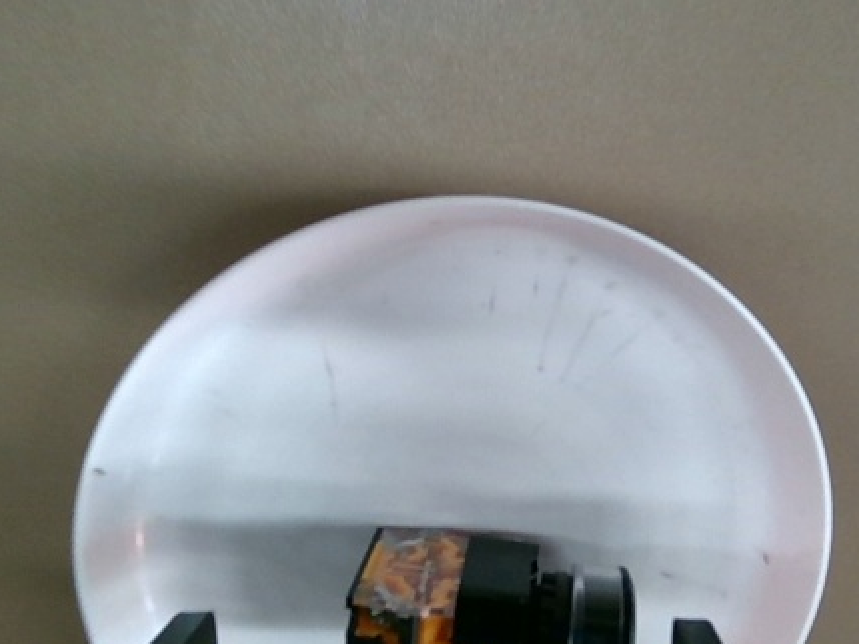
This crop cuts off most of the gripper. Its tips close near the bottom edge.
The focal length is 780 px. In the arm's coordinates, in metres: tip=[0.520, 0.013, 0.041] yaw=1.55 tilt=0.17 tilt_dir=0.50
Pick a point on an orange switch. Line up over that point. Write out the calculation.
Orange switch: at (482, 621)
Spot straight below the gripper: (449, 602)
Gap right in the image ~ 0.007 m
Gap up in the image ~ -0.004 m
Image right, in the arm's axes = (cos(yaw), sin(yaw)) = (cos(1.55), sin(1.55)) = (0.021, 1.000)
Image up, in the arm's axes = (-sin(yaw), cos(yaw)) = (-1.000, 0.021)
Move = gap right * image right + gap up * image up = 0.007 * (0.021, 1.000) + (-0.004) * (-1.000, 0.021) = (0.004, 0.007) m
Goal = tip + move = (0.520, 0.013) + (0.004, 0.007) = (0.524, 0.020) m
Length of the move = sqrt(0.004**2 + 0.007**2) = 0.008 m
Lined up before the move (within 0.02 m)? 0.008 < 0.02, so yes
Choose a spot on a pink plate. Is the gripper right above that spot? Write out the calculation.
Pink plate: at (458, 333)
Spot straight below the gripper: (449, 602)
Gap right in the image ~ 0.005 m
Gap up in the image ~ 0.056 m
Image right, in the arm's axes = (cos(yaw), sin(yaw)) = (cos(1.55), sin(1.55)) = (0.021, 1.000)
Image up, in the arm's axes = (-sin(yaw), cos(yaw)) = (-1.000, 0.021)
Move = gap right * image right + gap up * image up = 0.005 * (0.021, 1.000) + 0.056 * (-1.000, 0.021) = (-0.056, 0.006) m
Goal = tip + move = (0.520, 0.013) + (-0.056, 0.006) = (0.464, 0.019) m
Length of the move = sqrt((-0.056)**2 + 0.006**2) = 0.056 m
Lined up (within 0.02 m)? 0.056 >= 0.02, so no
